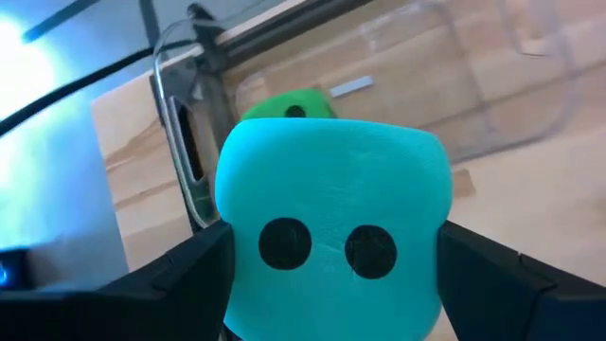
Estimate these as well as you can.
Check whether the distance from the camera to the teal die located at (330, 227) exceeds 0.07 m.
Answer: yes
Report the point-to-point distance between point (479, 269) and point (428, 309). Use metres. Just the number.
Answer: 0.027
How much more distant than point (479, 269) is point (579, 256) in metres? Just the number.
Answer: 0.173
From the camera, how far is point (428, 309) in metres? Just the number.
Answer: 0.094
How far off is point (445, 32) from whoever took this picture in metres? Just the number.
Answer: 0.281
Distance of point (78, 15) from the lens in metres? Just the number.
Answer: 1.529
what is distance between point (302, 68) and the teal die located at (330, 227)
Use metres. Just the number.
Answer: 0.256
I want to know how far point (230, 100) is from the camera. Use metres. Just the number.
Answer: 0.338
